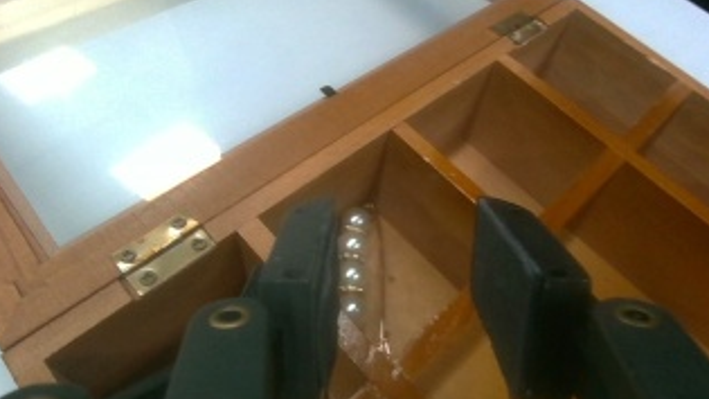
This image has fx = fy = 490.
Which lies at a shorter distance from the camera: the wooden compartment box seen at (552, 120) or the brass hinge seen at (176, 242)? the brass hinge
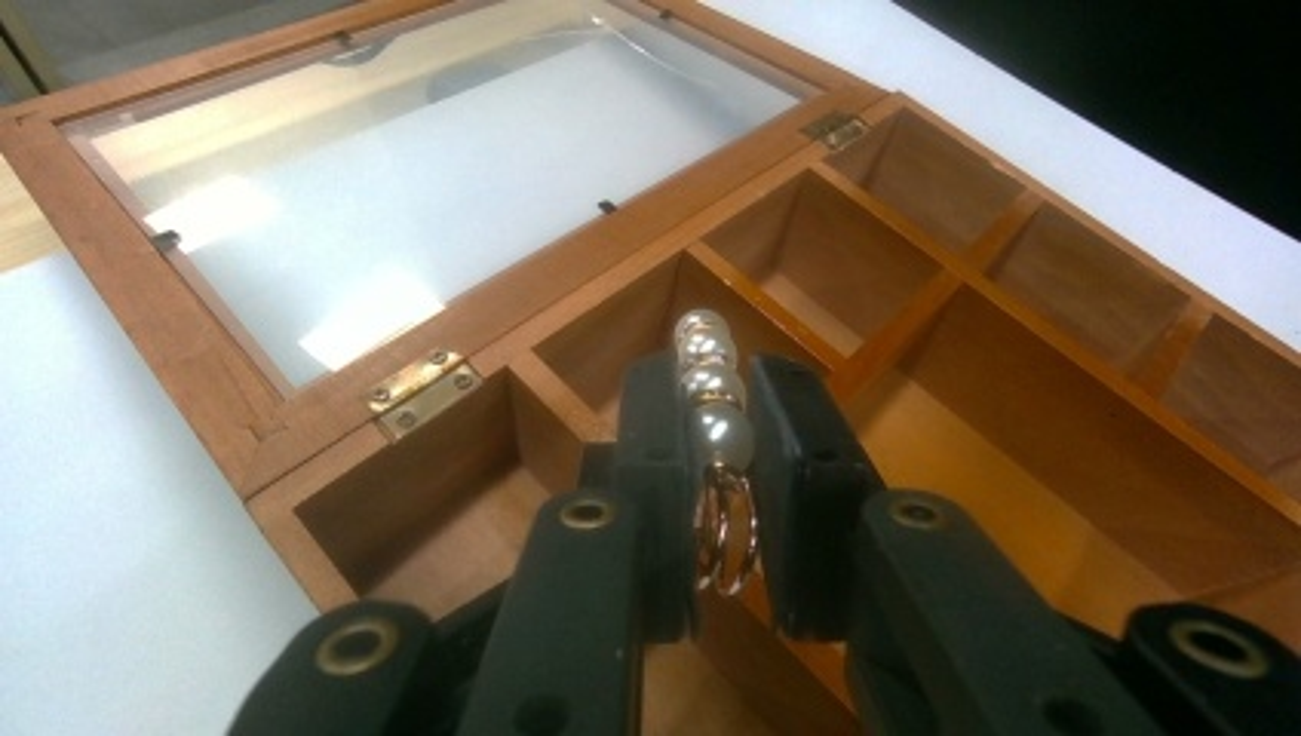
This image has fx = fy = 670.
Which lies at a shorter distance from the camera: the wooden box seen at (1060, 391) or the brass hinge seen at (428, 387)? the brass hinge
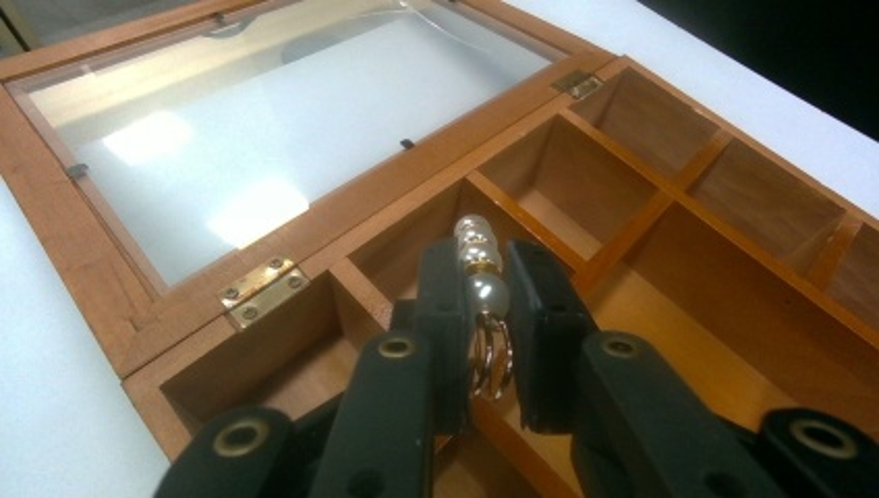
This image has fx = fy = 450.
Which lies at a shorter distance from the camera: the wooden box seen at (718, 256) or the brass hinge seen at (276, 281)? the brass hinge
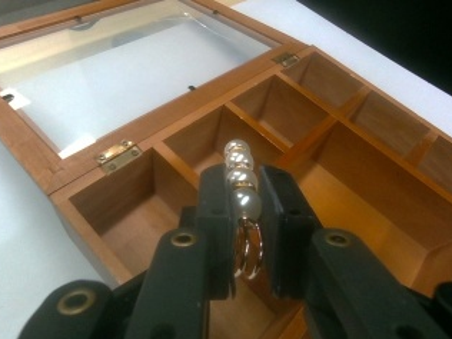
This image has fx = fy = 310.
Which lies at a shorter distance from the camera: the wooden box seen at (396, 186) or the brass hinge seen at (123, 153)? the brass hinge
